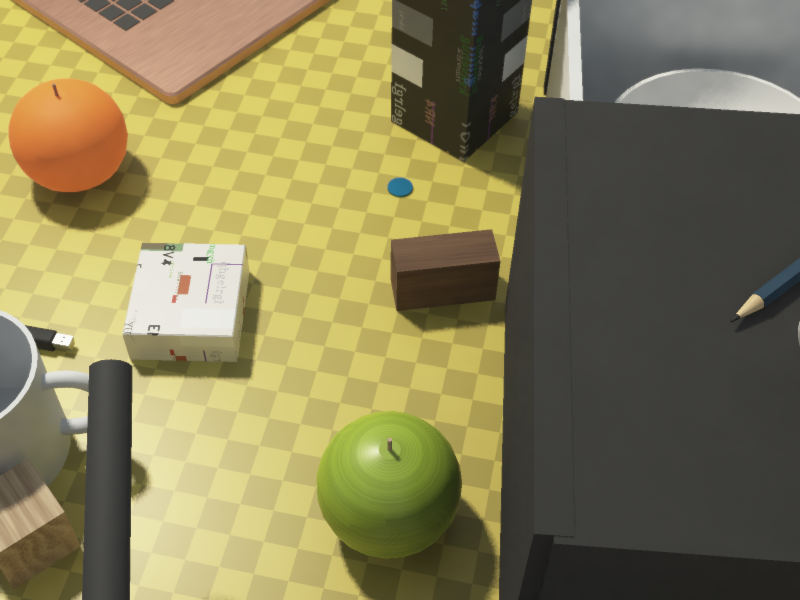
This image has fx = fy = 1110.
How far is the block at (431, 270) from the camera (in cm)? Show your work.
Physical size ≈ 7.3 cm
Endpoints: (391, 275), (499, 264)
Size in the image = sqrt((499 - 391)^2 + (275 - 264)^2) = 109 px
Depth = focal length * physical size / size in the image = 1110 * 7.3 / 109 = 74.3 cm
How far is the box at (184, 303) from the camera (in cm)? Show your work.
Physical size ≈ 8.2 cm
Endpoints: (184, 360), (186, 244)
Size in the image = sqrt((186 - 184)^2 + (360 - 244)^2) = 116 px
Depth = focal length * physical size / size in the image = 1110 * 8.2 / 116 = 78.5 cm
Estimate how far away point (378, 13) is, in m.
0.968
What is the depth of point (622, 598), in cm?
49.3
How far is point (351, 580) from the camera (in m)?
0.643
